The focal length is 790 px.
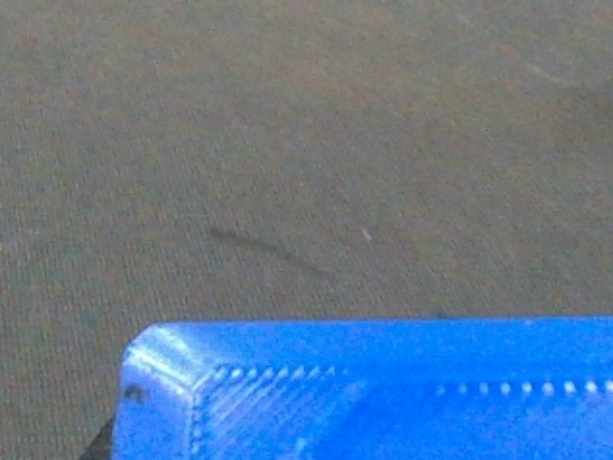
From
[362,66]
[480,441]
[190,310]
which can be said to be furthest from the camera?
[362,66]

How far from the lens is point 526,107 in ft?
0.860

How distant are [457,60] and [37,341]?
171 millimetres

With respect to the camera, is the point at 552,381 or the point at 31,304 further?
the point at 31,304

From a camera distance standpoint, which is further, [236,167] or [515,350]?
[236,167]

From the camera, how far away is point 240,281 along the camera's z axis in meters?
0.218

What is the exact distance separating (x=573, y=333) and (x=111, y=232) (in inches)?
7.06

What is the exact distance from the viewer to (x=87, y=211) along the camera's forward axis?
0.772ft

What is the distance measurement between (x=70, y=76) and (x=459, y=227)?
0.148 m

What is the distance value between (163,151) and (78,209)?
0.034m

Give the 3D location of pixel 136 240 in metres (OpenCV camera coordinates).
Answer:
(-0.050, 0.003, 0.228)

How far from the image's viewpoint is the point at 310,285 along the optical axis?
21.7cm

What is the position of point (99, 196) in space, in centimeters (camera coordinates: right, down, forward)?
(-6.4, -1.0, 24.0)

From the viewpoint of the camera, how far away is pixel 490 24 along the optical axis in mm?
293

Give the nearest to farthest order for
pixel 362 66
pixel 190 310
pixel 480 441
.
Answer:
pixel 480 441 → pixel 190 310 → pixel 362 66

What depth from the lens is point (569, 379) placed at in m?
0.069

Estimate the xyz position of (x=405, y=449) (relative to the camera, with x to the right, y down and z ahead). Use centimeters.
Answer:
(0.8, 1.8, 6.5)

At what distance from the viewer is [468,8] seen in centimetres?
30.1

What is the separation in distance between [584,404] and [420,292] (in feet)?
0.486

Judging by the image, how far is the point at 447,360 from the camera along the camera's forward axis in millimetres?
69

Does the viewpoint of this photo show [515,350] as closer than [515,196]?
Yes

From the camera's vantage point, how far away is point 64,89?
0.273 m

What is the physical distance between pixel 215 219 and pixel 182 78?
0.069m
